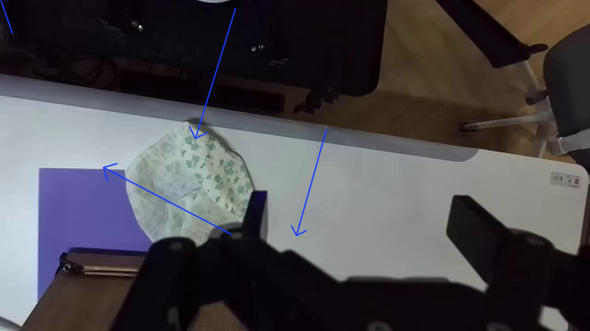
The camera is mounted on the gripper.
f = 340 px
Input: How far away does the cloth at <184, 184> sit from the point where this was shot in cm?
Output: 58.4 cm
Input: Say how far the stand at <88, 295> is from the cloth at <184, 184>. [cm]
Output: 21.3 cm
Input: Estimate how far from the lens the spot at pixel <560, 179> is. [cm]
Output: 78.5 cm
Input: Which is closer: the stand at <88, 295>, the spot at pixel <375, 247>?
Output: the stand at <88, 295>
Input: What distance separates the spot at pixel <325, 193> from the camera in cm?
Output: 65.6 cm
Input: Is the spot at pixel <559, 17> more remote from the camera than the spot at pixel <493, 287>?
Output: yes
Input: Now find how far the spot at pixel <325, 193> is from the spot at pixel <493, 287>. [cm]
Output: 57.1 cm
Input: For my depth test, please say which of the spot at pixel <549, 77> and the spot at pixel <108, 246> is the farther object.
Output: the spot at pixel <549, 77>
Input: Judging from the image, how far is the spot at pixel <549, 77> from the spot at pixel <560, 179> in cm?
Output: 51.5 cm
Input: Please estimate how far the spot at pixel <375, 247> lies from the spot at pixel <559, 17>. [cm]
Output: 154.6 cm
